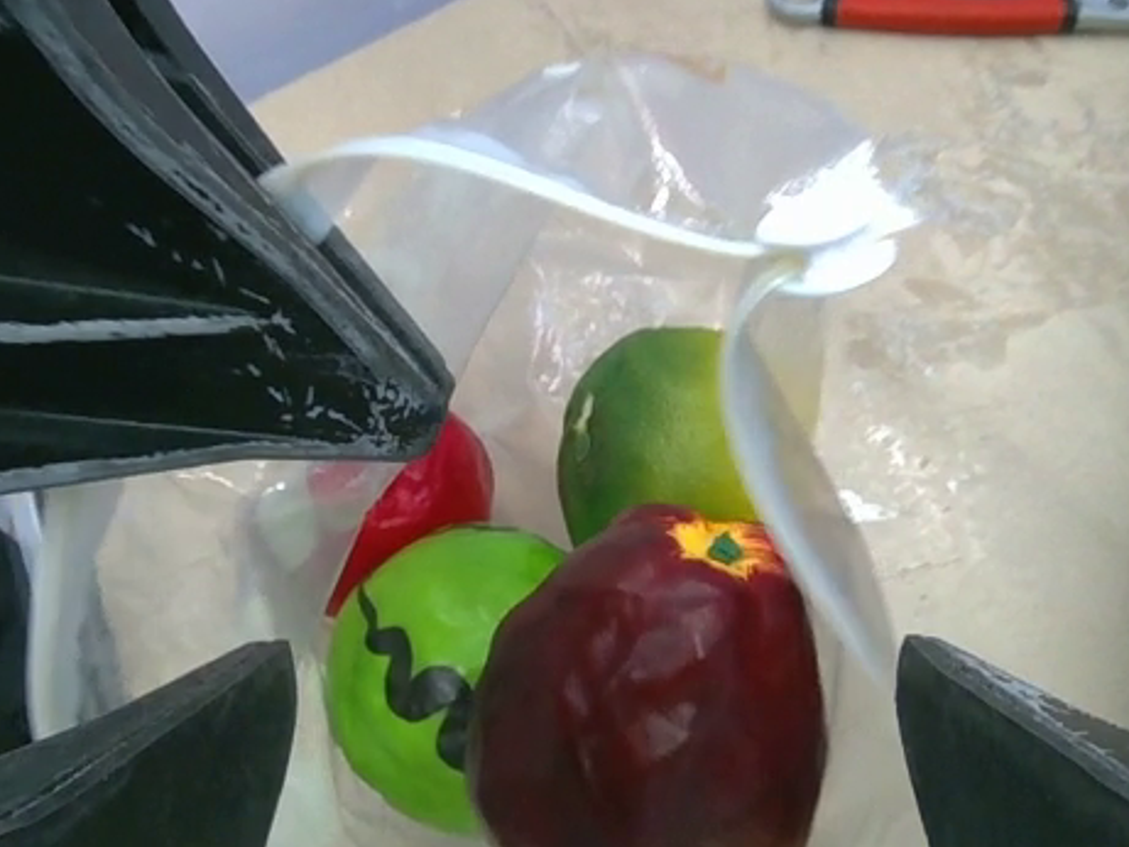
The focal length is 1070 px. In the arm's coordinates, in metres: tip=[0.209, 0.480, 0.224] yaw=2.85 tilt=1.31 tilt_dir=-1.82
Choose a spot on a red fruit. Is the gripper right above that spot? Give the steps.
Red fruit: at (650, 703)
Where the gripper would land: (629, 749)
Offset right in the image ≈ 0.004 m
Offset up in the image ≈ 0.007 m
Image right, in the arm's axes = (cos(yaw), sin(yaw)) = (cos(2.85), sin(2.85)) = (-0.958, 0.287)
Image up, in the arm's axes = (-sin(yaw), cos(yaw)) = (-0.287, -0.958)
Move = offset right * image right + offset up * image up = 0.004 * (-0.958, 0.287) + 0.007 * (-0.287, -0.958) = (-0.006, -0.006) m
Target = tip + move = (0.209, 0.480) + (-0.006, -0.006) = (0.203, 0.474) m
Distance to move = sqrt((-0.006)^2 + (-0.006)^2) = 0.008 m
Lined up (within 0.02 m)? 0.008 < 0.02, so yes
